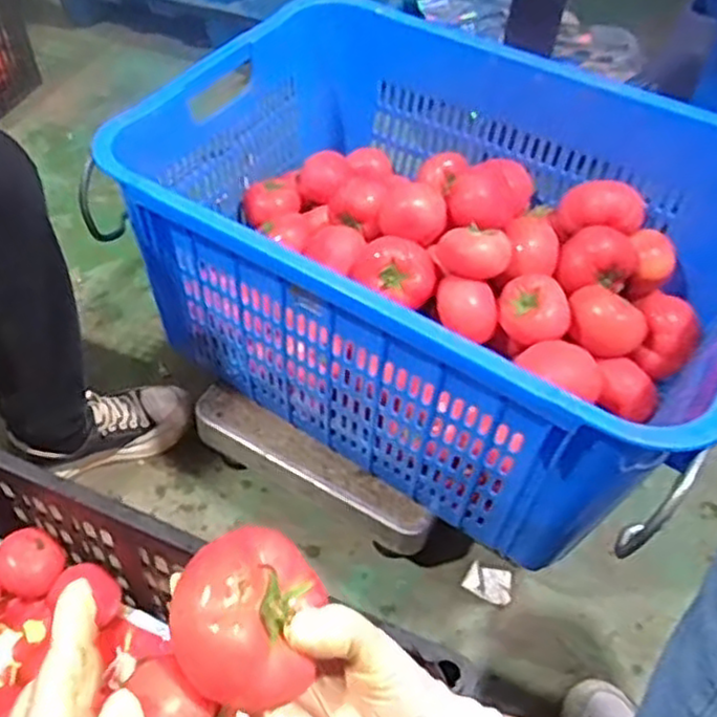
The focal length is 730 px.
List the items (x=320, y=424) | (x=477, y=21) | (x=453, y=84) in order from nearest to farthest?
(x=320, y=424) < (x=453, y=84) < (x=477, y=21)

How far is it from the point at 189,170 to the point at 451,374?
0.43 meters

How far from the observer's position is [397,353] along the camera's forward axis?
658 millimetres

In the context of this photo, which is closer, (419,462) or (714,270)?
(419,462)

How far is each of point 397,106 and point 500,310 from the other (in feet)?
1.18

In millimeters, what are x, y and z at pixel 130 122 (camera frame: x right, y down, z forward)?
(-240, -244, 742)

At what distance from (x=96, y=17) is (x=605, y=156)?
4.856 ft

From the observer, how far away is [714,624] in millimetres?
551

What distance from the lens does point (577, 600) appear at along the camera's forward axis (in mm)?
906

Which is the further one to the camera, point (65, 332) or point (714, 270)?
point (714, 270)

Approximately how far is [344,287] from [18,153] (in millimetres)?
325

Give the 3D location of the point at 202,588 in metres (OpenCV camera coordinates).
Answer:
(-0.073, 0.106, 0.326)

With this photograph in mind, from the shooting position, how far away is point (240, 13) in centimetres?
152.9

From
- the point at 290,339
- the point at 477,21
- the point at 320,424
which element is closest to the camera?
the point at 290,339

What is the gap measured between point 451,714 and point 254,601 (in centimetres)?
11.6

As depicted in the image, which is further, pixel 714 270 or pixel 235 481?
pixel 235 481

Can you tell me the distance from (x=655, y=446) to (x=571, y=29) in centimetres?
114.8

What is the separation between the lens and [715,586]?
566 millimetres

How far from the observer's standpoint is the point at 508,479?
696mm

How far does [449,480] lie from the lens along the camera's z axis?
2.499 feet

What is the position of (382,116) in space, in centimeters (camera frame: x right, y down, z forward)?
(2.4, -32.7, 102.5)

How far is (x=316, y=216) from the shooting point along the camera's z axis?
1.01 m

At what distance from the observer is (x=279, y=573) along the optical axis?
0.34 m
